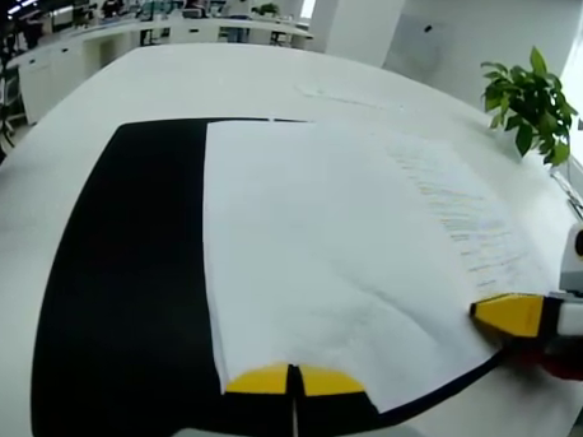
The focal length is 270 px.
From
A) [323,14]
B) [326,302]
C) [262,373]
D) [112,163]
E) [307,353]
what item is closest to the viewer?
[262,373]

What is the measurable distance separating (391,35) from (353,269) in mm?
3241

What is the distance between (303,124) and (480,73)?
276.8cm

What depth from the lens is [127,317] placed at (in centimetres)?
11.6

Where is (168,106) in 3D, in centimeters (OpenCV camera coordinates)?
(-16.2, -15.3, 31.0)

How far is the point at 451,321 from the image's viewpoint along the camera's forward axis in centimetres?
14.4

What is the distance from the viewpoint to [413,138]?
36.3 cm

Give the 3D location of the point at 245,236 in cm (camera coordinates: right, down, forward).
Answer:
(-3.0, 1.1, 17.1)

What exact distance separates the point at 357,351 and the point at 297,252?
0.231ft

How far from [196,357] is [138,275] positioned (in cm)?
6.1

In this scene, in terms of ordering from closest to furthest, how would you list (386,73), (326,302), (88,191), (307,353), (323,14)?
(307,353), (326,302), (88,191), (386,73), (323,14)

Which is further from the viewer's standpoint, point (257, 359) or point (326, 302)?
point (326, 302)

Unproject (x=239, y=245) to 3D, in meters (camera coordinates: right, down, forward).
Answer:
(-0.032, 0.016, 0.165)

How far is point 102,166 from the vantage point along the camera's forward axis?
201 millimetres

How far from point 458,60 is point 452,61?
0.09 m

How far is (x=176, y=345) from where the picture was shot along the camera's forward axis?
0.11 m

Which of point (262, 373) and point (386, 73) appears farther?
point (386, 73)

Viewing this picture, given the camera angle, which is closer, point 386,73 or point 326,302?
point 326,302

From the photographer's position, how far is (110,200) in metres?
0.17

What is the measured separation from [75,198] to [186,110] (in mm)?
187

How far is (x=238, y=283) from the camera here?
144 mm

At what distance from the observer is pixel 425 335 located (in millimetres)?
135

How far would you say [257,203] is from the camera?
0.20m
